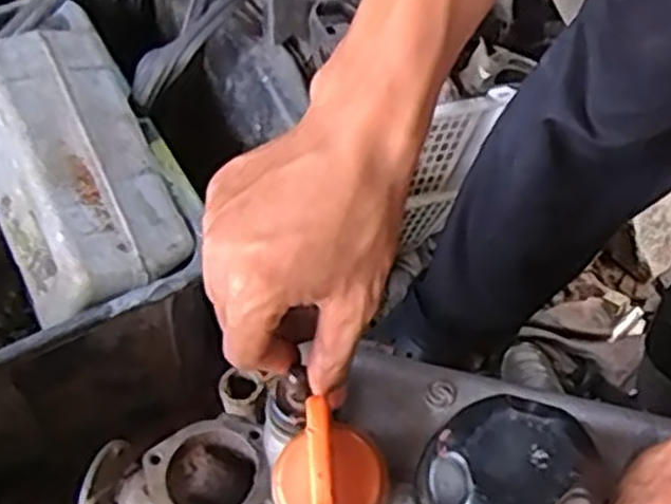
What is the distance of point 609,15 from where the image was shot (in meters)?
0.630

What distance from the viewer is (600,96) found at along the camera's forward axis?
0.664 meters

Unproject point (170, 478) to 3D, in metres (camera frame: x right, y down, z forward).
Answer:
(-0.099, 0.136, 0.484)

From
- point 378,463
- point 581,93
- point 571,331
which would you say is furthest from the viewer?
point 571,331

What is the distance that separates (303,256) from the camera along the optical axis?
327 millimetres

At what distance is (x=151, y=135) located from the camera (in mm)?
833

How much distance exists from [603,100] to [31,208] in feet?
1.678

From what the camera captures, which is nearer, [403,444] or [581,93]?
[403,444]

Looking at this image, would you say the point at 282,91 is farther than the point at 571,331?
No

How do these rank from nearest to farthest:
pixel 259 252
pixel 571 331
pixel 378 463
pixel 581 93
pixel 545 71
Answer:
1. pixel 259 252
2. pixel 378 463
3. pixel 581 93
4. pixel 545 71
5. pixel 571 331

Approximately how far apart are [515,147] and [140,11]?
1.593ft

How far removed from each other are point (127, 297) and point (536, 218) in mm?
396

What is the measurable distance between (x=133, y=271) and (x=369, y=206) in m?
0.446

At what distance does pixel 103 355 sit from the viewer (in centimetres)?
80.6

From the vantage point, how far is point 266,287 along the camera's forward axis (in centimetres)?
32.8

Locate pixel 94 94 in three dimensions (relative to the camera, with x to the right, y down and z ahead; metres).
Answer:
(-0.229, -0.149, 0.795)

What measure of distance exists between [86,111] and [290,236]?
518 millimetres

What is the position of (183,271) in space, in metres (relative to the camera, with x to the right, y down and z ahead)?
(-0.141, 0.018, 0.759)

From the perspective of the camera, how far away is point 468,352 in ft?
3.747

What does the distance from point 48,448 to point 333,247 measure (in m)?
0.665

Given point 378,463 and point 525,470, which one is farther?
point 378,463

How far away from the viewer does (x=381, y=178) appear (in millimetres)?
335

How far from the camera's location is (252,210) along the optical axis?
0.337m
